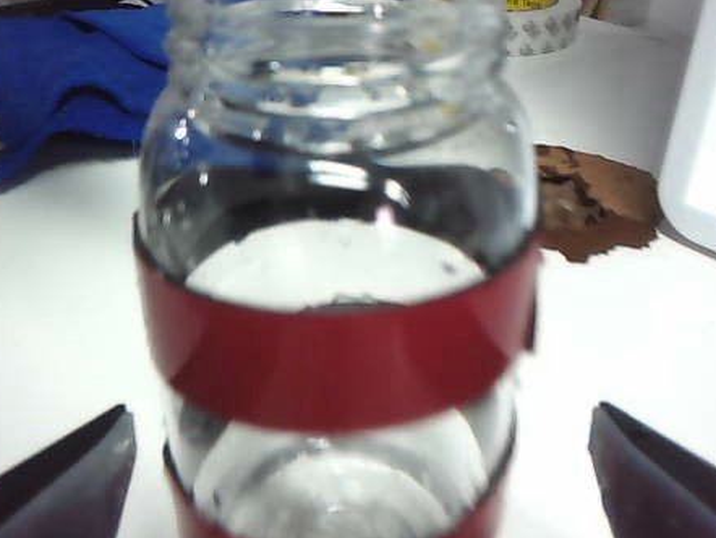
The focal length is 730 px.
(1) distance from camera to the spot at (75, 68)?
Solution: Approximately 36.3 cm.
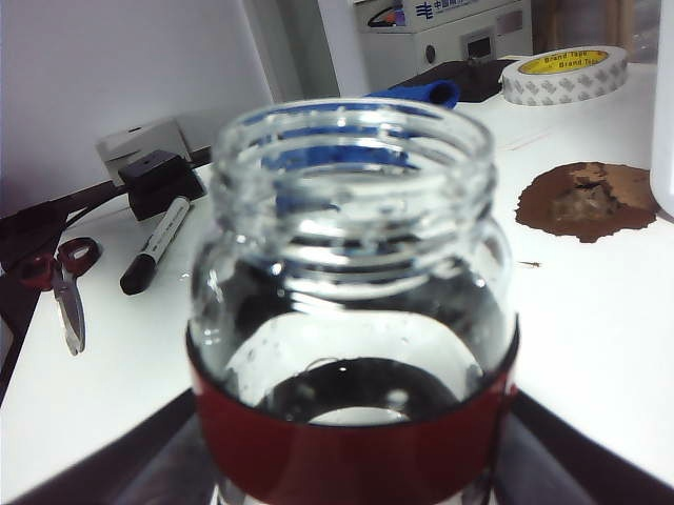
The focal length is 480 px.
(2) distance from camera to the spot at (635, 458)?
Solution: Approximately 15.3 cm.
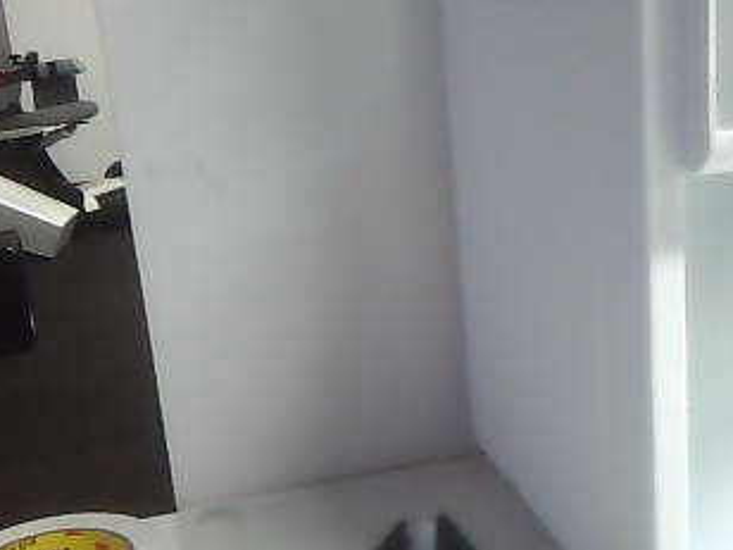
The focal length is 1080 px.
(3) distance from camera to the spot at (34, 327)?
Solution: Approximately 328.8 cm.
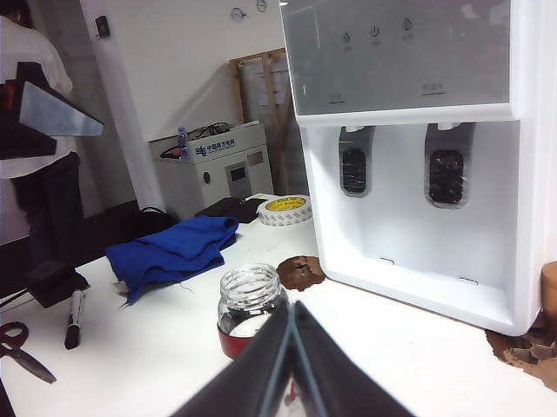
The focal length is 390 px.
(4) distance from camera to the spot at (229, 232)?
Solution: Approximately 69.8 cm.
